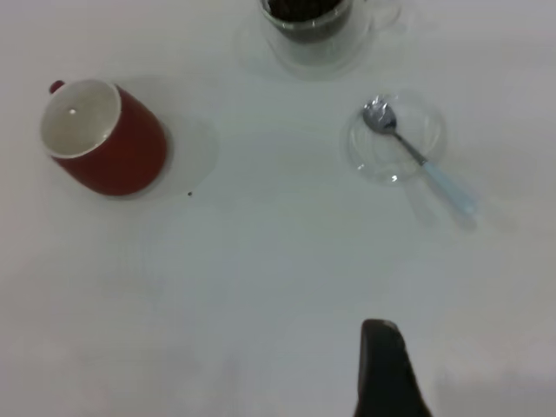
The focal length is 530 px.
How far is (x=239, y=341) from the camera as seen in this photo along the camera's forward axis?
17.51 inches

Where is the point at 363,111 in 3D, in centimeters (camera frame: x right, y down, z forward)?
(8.2, -9.5, 48.8)

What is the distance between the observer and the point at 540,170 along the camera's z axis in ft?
1.41

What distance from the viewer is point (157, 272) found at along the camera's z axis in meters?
0.49

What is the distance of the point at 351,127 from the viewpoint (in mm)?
487

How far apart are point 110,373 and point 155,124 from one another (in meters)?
0.23

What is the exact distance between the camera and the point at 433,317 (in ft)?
1.35

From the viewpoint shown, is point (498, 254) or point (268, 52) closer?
point (498, 254)

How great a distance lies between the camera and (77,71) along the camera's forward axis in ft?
1.95

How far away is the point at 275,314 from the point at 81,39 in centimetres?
39.7

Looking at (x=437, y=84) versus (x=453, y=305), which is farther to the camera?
(x=437, y=84)

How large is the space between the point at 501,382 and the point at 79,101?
16.43 inches

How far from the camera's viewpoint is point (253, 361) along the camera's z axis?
43.6 centimetres

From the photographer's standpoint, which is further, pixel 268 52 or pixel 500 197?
pixel 268 52

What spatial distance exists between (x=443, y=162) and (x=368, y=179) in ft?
0.21

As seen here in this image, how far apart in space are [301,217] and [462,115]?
166 mm

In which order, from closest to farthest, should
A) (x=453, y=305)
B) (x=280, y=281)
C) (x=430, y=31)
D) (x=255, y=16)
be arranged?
(x=453, y=305)
(x=280, y=281)
(x=430, y=31)
(x=255, y=16)

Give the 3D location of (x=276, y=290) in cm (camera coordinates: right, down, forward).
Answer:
(0.2, 6.5, 45.1)

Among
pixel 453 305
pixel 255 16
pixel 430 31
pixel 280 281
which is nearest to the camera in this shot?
pixel 453 305

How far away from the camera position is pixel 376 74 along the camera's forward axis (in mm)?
499

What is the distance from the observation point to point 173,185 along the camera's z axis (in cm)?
51.3

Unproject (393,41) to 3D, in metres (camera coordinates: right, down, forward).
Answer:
(0.114, -0.165, 0.506)

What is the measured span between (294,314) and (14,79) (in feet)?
1.42
